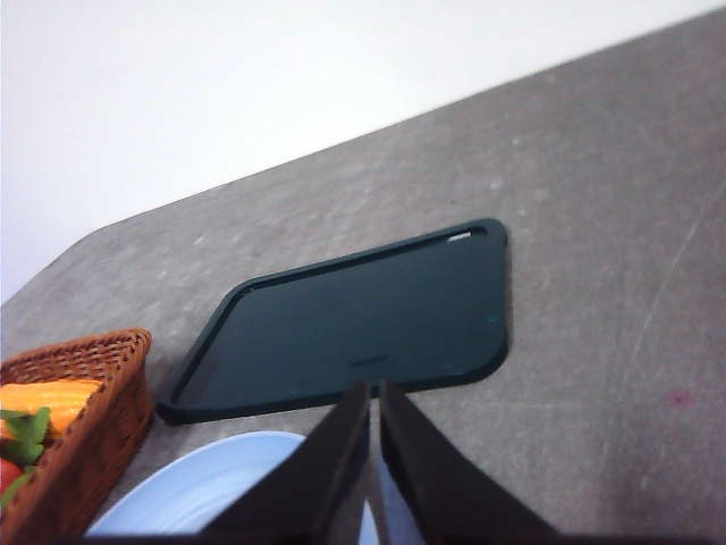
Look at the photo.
Between the surface at (x=589, y=158) and the surface at (x=430, y=427), the object deeper in the scene is the surface at (x=589, y=158).
For the surface at (x=9, y=179) versus the surface at (x=538, y=63), closer to the camera is the surface at (x=538, y=63).
Of the two, the surface at (x=535, y=179) and the surface at (x=27, y=304), the one nearest the camera is the surface at (x=535, y=179).
Going straight from the surface at (x=9, y=179) to the surface at (x=27, y=304) covers 337mm.
